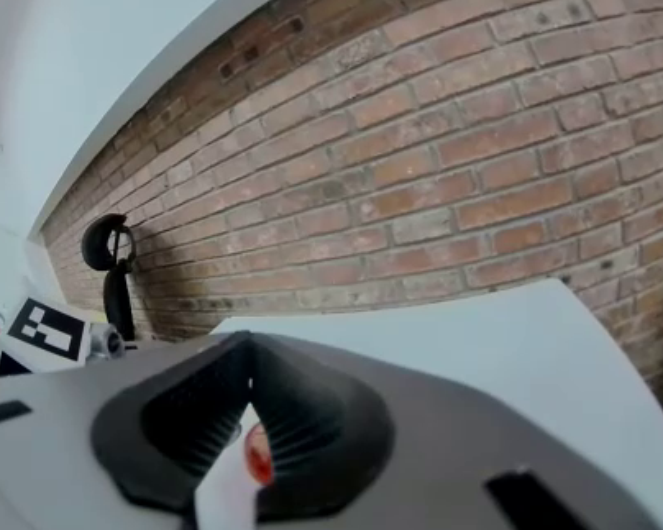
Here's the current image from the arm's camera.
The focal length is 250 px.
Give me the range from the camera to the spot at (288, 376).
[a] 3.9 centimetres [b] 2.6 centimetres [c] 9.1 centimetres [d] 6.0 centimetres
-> [c]
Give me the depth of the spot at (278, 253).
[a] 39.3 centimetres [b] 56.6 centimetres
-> [b]
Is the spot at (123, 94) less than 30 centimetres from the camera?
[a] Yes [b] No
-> [b]
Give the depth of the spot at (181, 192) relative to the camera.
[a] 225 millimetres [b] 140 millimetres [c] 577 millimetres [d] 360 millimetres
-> [c]
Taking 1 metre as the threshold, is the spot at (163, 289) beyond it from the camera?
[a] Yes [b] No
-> [b]
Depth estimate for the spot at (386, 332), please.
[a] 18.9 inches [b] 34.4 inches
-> [a]
